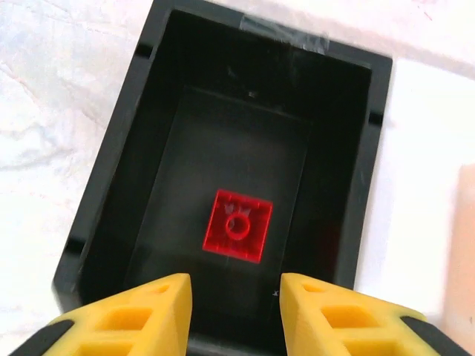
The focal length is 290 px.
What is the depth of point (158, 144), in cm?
18.2
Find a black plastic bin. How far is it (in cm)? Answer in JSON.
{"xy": [246, 105], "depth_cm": 21.1}
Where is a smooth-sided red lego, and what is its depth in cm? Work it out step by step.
Location: (240, 219)
Endpoints: (230, 256), (245, 196)
Apparent size = sqrt((245 - 230)^2 + (256 - 196)^2) = 62 px
Real size ≈ 3.4 cm
Depth = focal length * real size / apparent size = 290 * 3.4 / 62 = 15.9 cm
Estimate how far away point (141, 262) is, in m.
0.189
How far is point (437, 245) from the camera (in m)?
0.211
